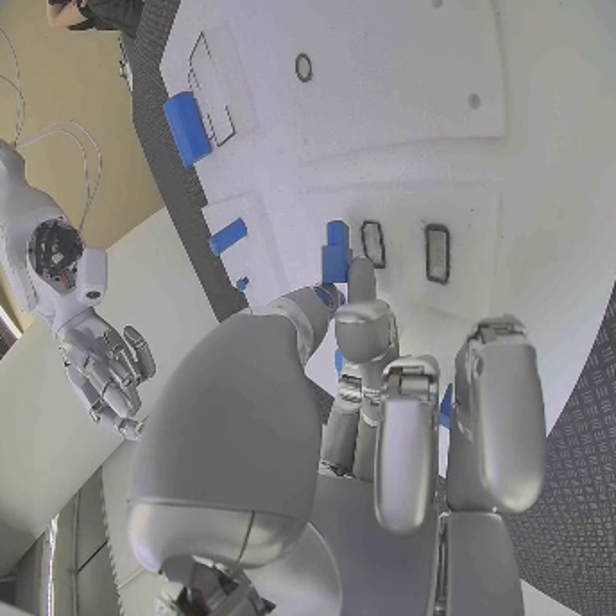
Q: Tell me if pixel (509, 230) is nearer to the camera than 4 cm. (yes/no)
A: No
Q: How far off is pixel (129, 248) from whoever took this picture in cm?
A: Its depth is about 100.0 cm.
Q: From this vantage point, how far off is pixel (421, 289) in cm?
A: About 12.0 cm from the camera.
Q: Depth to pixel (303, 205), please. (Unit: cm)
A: Close to 16.3 cm.
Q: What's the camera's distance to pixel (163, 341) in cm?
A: I'd estimate 110.3 cm.
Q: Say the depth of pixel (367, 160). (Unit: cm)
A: I'd say 11.4 cm.
